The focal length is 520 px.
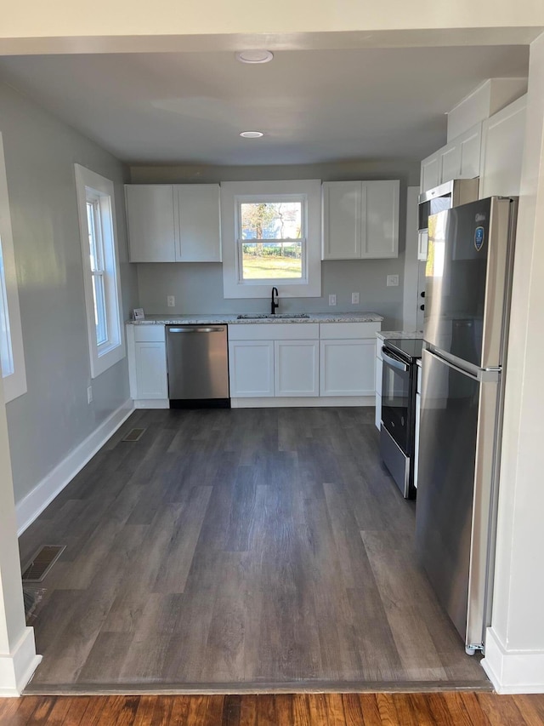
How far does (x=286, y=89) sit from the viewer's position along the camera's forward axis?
2.93m

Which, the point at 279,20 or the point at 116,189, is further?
the point at 116,189

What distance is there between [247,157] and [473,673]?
4363 millimetres

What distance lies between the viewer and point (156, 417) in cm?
502

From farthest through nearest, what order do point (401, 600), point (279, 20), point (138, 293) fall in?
point (138, 293) > point (401, 600) > point (279, 20)

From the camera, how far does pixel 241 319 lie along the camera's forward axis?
514 centimetres

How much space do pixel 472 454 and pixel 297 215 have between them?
4.05m

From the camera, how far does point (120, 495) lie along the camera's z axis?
334 cm

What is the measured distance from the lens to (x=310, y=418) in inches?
194

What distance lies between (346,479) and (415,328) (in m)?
2.58

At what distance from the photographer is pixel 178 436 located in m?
4.48

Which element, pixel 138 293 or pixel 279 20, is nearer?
pixel 279 20

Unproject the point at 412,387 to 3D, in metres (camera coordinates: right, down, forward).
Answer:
(0.81, 0.14, 3.00)

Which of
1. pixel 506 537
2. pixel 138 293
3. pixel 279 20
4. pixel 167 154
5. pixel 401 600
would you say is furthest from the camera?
pixel 138 293

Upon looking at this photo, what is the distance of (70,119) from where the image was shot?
138 inches

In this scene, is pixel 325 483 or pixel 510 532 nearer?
pixel 510 532

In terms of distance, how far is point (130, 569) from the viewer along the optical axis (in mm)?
2510

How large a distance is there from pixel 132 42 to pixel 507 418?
1.66 metres

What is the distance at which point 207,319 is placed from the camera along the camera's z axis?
5.17 m

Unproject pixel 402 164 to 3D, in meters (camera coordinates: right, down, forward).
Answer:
(1.33, -2.01, 5.32)

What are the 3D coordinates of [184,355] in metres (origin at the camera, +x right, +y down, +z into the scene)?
(-0.85, -0.07, 5.12)

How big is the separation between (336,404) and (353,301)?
1.15 m

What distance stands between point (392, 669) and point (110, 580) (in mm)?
1301
